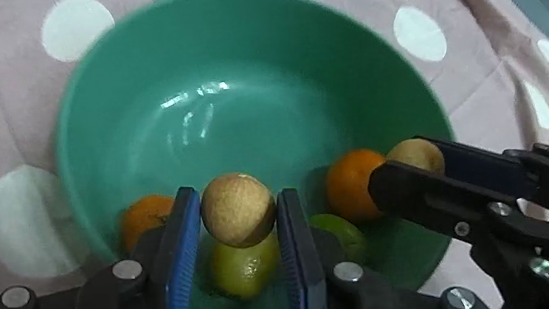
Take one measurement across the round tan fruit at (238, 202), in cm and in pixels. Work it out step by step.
Actual size ≈ 2.4 cm
Opposite edges: (238, 173), (238, 247)
Size in the image = 247 - 173 = 74 px
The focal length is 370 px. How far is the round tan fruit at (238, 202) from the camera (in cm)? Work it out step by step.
Depth = focal length · actual size / size in the image = 370 · 2.4 / 74 = 12.0 cm
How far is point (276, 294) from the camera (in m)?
0.178
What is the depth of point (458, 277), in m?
0.211
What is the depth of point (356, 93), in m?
0.257
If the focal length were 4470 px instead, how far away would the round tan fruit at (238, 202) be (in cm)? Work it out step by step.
Depth = focal length · actual size / size in the image = 4470 · 2.4 / 74 = 145.0 cm
